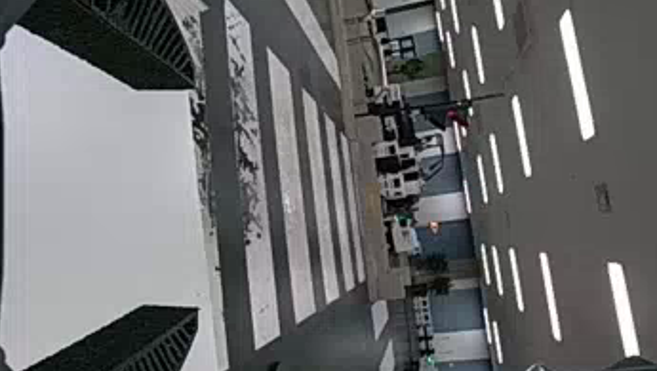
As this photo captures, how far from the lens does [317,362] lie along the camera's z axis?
350.5 centimetres

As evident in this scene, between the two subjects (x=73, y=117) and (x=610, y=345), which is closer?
(x=73, y=117)

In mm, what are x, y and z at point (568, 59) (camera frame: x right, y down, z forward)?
(2401, -1259, 4022)

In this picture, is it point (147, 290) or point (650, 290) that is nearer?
point (147, 290)

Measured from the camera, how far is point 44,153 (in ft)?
1.312

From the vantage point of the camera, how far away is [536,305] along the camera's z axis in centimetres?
672.8

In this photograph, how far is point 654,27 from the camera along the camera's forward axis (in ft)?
8.546

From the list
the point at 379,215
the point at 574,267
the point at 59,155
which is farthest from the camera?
the point at 379,215

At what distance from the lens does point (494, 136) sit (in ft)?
27.528

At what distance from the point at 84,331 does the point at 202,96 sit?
6.685 feet

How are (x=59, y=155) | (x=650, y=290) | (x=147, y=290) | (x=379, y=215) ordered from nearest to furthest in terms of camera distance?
(x=59, y=155) → (x=147, y=290) → (x=650, y=290) → (x=379, y=215)

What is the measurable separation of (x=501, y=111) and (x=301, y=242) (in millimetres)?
5440

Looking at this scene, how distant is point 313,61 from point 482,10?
439.8 cm

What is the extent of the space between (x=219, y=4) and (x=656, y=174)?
318.3 centimetres

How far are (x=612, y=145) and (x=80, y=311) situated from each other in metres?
3.990

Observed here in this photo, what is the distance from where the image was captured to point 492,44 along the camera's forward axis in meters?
7.350

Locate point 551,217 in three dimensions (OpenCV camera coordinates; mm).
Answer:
(2970, 431, 5333)

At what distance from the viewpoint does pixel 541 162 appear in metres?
5.415

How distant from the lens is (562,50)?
13.759ft

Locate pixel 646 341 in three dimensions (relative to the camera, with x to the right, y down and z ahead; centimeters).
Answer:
(260.1, 127.8, 319.1)

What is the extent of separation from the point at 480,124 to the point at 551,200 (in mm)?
4779

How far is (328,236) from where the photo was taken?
4494 mm

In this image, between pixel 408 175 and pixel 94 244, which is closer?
pixel 94 244
